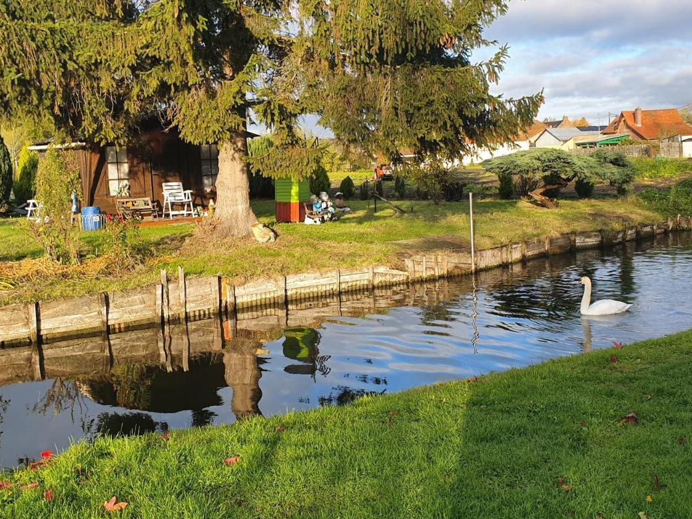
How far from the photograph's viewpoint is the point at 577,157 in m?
26.8

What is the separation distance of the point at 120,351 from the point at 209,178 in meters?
13.8

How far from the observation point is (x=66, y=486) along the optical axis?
4.69 meters

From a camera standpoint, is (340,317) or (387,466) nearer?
(387,466)

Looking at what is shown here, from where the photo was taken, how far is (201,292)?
13087 mm

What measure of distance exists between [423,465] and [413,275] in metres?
11.6

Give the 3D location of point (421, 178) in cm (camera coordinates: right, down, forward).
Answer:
(308, -330, 2659)

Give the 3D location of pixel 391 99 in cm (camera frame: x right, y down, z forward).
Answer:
(105, -367, 1486)

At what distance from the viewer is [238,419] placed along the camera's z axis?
762 centimetres

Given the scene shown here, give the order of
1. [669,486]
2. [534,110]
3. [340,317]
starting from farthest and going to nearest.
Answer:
[534,110] → [340,317] → [669,486]

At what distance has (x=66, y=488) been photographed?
4.63m

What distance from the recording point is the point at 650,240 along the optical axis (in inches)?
919

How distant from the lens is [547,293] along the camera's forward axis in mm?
14771

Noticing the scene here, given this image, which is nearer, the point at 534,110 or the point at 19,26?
the point at 19,26

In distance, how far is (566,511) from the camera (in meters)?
4.03

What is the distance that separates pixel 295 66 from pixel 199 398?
917 centimetres

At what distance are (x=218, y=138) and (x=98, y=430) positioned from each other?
9.11 meters

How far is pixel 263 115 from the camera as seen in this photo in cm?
1465

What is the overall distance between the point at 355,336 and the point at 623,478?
731cm

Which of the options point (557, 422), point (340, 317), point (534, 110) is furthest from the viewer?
point (534, 110)

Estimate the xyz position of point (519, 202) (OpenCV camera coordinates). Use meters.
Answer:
(7.40, -2.44, 27.71)

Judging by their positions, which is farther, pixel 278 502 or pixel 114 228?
pixel 114 228

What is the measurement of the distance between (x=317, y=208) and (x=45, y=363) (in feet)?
37.6
